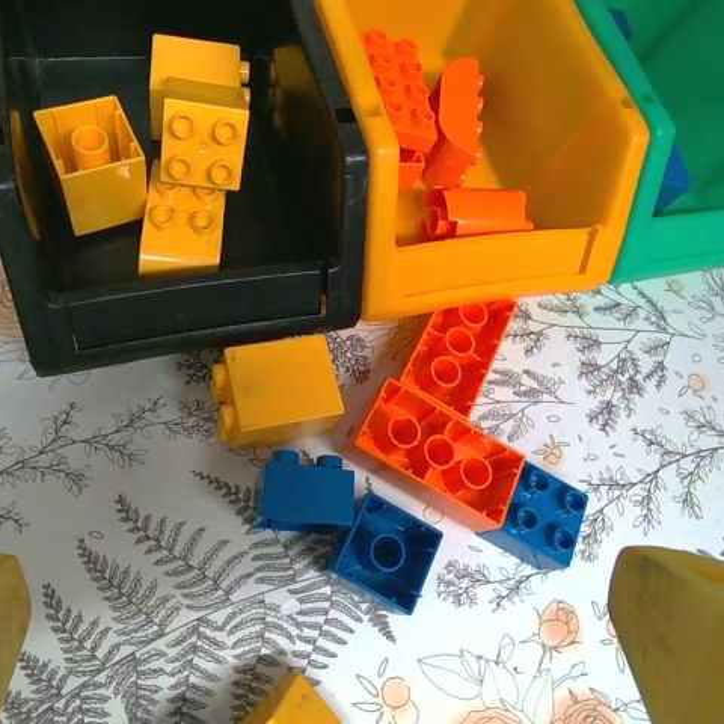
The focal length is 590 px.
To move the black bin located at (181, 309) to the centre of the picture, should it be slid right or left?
Right
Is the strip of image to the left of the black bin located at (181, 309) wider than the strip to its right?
No
